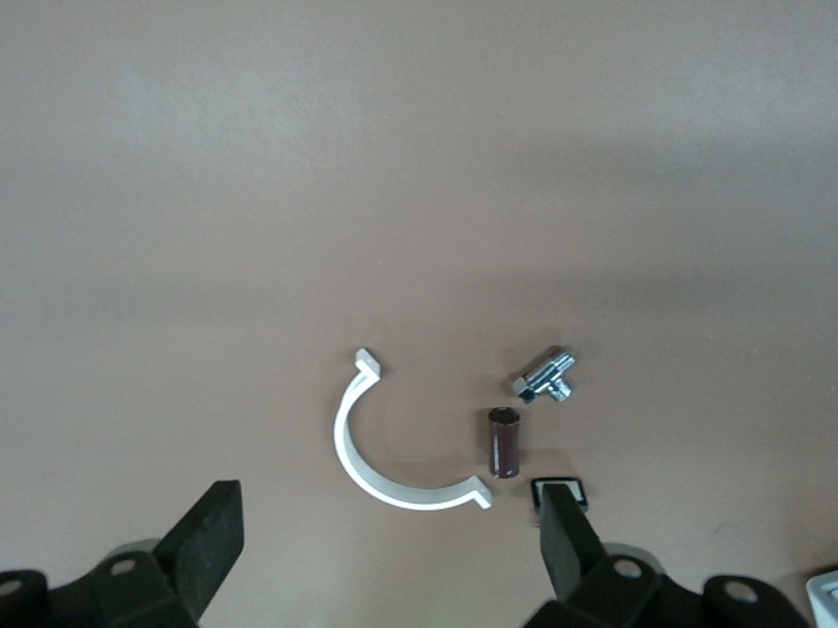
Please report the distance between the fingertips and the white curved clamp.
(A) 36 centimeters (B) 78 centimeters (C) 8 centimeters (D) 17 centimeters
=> (A) 36 centimeters
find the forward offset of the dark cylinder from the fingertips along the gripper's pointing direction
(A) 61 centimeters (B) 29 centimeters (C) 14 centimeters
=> (B) 29 centimeters
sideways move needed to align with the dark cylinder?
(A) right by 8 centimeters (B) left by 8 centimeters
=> (A) right by 8 centimeters
